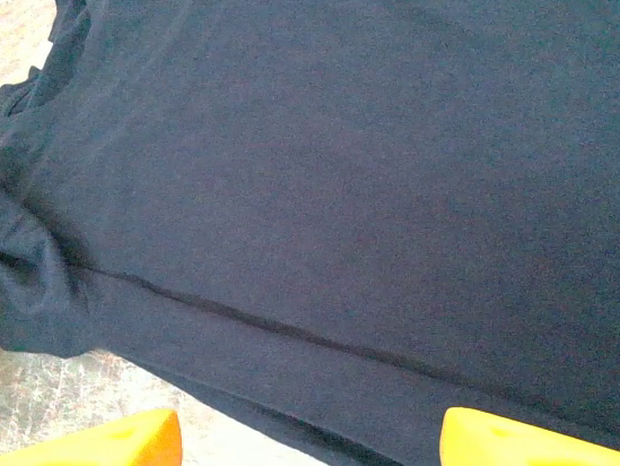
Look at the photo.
<question>Going 38 cm along the direction the fingers point: short of the navy t-shirt at pixel (338, 166) still? (Y/N)</question>
<answer>N.</answer>
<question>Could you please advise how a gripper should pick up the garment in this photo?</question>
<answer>Gently pinch a fold or edge.</answer>
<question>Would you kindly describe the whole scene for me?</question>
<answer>A dark navy garment, which looks like a T-shirt, is spread over a pale, mottled surface and fills most of the view. A long fold runs across its lower part, and the fabric is bunched up at the left. Two bright yellow-orange gripper fingertips show at the bottom edge.</answer>
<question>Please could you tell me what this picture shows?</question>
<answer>It shows a dark, navy-coloured piece of clothing lying on a light surface, with two yellow-orange gripper tips in front of it.</answer>
